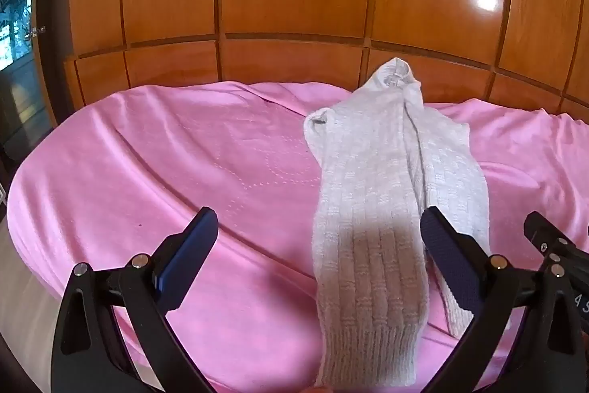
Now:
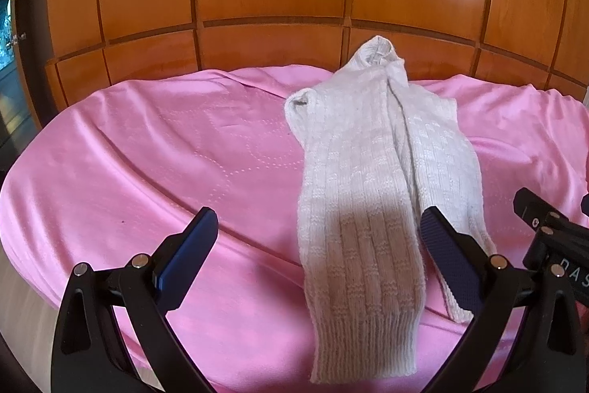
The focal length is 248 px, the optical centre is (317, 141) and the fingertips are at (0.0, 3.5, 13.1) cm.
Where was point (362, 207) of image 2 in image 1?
[375, 227]
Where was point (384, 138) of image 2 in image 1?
[399, 161]
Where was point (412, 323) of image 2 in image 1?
[414, 336]
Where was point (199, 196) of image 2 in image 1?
[217, 206]
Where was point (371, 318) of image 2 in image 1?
[377, 330]
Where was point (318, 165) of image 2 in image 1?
[335, 184]
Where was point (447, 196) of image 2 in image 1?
[455, 220]
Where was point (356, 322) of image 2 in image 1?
[362, 333]
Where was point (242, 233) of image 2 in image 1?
[258, 244]
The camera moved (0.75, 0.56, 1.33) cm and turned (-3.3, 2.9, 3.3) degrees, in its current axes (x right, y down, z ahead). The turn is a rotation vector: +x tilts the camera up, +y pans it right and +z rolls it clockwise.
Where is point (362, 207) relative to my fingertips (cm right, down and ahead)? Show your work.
Match in image 1: (375, 227)
Lens distortion: small
Corrected for the turn = (375, 227) rotated by (3.3, -2.9, -3.3) degrees = (365, 207)
Disparity in x = 365 - 362 = 3 px, too small to triangulate
Depth ≈ 22.7 cm
Right of the camera ≈ 4.3 cm
Down from the camera ≈ 6.4 cm
From the fingertips = (right, down, depth) - fingertips = (4.3, 6.4, 22.7) - (0.0, 3.5, 13.1) = (4.3, 2.9, 9.6) cm
Between the fingers? no
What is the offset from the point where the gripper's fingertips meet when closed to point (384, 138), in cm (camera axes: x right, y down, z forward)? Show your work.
Match in image 1: (399, 161)
Lens distortion: small
Corrected for the turn = (399, 161) rotated by (3.3, -2.9, -3.3) degrees = (386, 142)
Disparity in y = 142 - 138 = 4 px, too small to triangulate
Depth ≈ 27.9 cm
Right of the camera ≈ 7.8 cm
Down from the camera ≈ -0.3 cm
From the fingertips = (right, down, depth) - fingertips = (7.8, -0.3, 27.9) - (0.0, 3.5, 13.1) = (7.8, -3.8, 14.8) cm
Between the fingers? no
